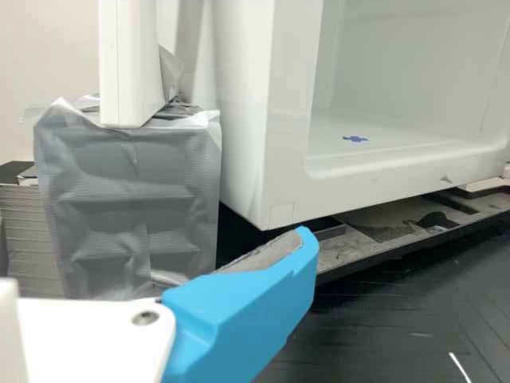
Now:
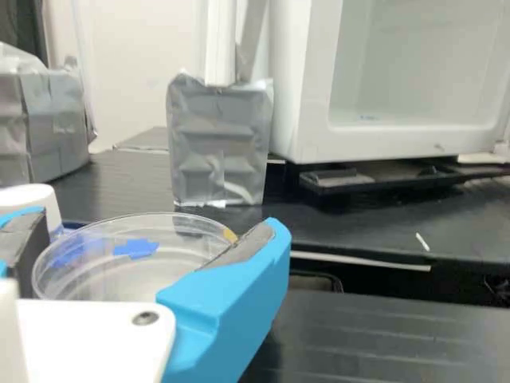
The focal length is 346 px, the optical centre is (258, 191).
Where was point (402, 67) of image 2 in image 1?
[385, 66]
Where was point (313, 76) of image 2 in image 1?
[283, 103]
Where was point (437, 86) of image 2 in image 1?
[430, 91]
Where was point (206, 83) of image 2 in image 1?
[103, 123]
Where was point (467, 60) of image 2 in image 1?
[469, 60]
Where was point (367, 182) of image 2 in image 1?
[369, 256]
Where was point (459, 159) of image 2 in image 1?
[463, 186]
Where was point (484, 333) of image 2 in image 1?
out of view
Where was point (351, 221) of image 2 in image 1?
[350, 327]
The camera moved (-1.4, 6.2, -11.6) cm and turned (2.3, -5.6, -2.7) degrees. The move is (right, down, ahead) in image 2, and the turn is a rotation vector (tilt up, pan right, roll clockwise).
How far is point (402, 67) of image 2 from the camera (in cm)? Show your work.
Same point in image 1: (385, 66)
Lens distortion: small
Without the rotation = (385, 66) rotated by (-2.3, 5.6, 2.7) degrees = (429, 84)
Parallax in x = 429 - 402 = 27 px
Pixels from centre = 429 - 258 = 171 px
Depth = (focal length * move right - pixels from centre * move ahead) / parallax = (346 * (-1.4) - 171 * (-11.6)) / 27 = (-484.4 - (-1983.6)) / 27 = 1499.2 / 27 = 55.5 cm
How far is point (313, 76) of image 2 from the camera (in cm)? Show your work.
Same point in image 1: (283, 103)
Lens distortion: small
Without the rotation = (283, 103) rotated by (-2.3, 5.6, 2.7) degrees = (321, 119)
Parallax in y = 119 - 76 = 43 px
Pixels from centre = 119 - 191 = -72 px
Depth = (focal length * move down - pixels from centre * move ahead) / parallax = (346 * 6.2 - (-72) * (-11.6)) / 43 = (2145.2 - 835.2) / 43 = 1310 / 43 = 30.5 cm
